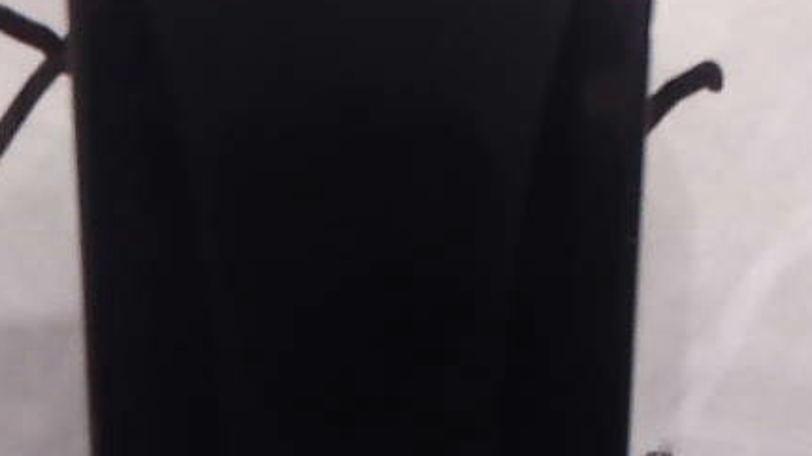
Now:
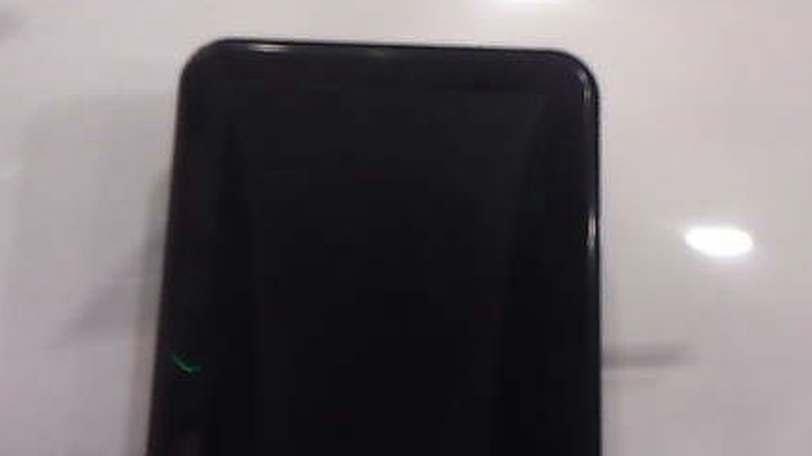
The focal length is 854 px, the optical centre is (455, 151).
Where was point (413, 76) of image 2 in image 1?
moved
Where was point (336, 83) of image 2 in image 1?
moved
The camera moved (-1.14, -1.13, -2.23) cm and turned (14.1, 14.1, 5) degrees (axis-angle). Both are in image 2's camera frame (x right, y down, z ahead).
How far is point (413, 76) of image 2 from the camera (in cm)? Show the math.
Match in image 1: it moved, so can't triangulate
Depth by eye ≈ 10.0 cm
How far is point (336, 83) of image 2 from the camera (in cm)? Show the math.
Match in image 1: it moved, so can't triangulate
Depth by eye ≈ 9.9 cm
